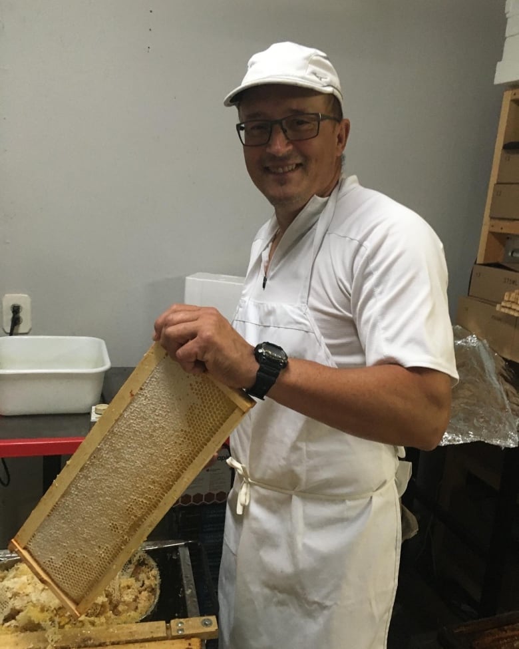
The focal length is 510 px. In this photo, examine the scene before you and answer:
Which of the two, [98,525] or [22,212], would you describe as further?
[22,212]

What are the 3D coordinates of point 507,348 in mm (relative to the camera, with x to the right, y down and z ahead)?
(924, 89, 1887)

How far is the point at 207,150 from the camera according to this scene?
1954 millimetres

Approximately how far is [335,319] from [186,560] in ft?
2.26

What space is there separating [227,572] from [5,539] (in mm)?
1266

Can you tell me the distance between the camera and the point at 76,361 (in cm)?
179

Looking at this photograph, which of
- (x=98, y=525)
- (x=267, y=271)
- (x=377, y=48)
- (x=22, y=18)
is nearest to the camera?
(x=98, y=525)

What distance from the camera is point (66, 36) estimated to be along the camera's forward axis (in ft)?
5.71

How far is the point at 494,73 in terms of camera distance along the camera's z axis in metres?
2.24

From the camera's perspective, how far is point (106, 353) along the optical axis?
1.67 m

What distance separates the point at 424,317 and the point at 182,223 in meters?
1.35

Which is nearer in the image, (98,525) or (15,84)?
(98,525)

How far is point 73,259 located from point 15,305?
27 cm

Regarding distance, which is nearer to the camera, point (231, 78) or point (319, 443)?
point (319, 443)

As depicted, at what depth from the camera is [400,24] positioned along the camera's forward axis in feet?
6.78

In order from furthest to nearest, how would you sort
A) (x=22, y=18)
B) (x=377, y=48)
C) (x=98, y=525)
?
(x=377, y=48)
(x=22, y=18)
(x=98, y=525)

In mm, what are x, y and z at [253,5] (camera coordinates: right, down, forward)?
(-21, -1189, 1888)

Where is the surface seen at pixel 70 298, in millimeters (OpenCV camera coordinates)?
(-717, -98, 1917)

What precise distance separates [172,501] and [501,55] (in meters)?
2.35

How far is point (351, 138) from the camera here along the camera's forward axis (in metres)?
2.12

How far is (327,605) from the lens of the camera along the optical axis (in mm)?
1029

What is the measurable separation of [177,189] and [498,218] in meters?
1.28

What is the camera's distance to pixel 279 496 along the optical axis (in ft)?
3.49
